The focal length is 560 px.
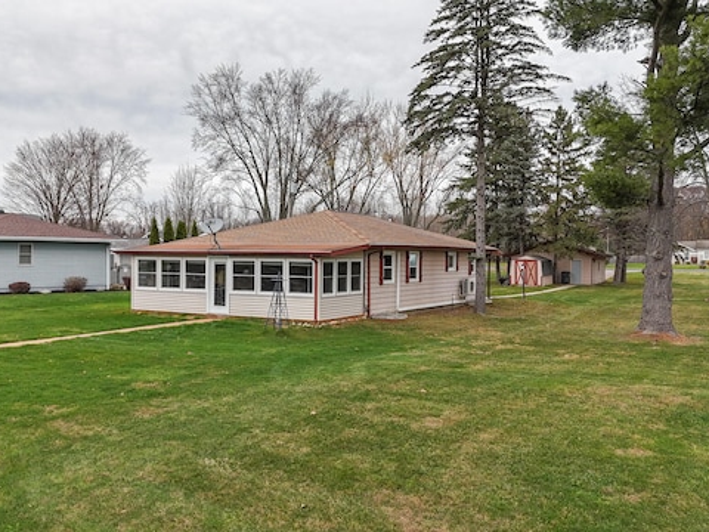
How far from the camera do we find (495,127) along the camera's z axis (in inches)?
752

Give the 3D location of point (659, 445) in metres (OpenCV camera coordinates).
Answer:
(3.10, 1.82, 5.79)

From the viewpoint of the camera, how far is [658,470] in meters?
5.11

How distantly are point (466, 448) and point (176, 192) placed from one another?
59.4 metres

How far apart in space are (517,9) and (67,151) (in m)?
41.6

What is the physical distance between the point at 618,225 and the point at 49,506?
39588 mm

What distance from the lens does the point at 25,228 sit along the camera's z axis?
26.8 m

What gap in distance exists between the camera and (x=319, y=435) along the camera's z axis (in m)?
5.94

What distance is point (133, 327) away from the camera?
48.6 feet

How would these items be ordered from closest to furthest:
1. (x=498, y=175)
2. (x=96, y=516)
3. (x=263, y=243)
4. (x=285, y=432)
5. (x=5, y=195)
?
(x=96, y=516), (x=285, y=432), (x=263, y=243), (x=498, y=175), (x=5, y=195)

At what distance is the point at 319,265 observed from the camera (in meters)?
15.8

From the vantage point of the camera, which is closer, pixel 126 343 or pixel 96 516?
pixel 96 516

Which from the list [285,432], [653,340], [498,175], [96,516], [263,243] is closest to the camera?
[96,516]

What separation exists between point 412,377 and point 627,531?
196 inches

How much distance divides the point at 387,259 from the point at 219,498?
47.4 ft

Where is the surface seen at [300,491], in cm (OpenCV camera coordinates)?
(-44, 185, 457)

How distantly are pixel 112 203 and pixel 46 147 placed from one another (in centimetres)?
700

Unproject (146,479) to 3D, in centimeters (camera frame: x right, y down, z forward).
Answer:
(-178, 182, 471)

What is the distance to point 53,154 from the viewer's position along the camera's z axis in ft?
154

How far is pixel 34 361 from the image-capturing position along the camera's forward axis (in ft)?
32.2

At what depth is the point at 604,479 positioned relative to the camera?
4.88 m

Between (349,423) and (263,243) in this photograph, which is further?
(263,243)

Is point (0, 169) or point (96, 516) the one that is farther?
point (0, 169)
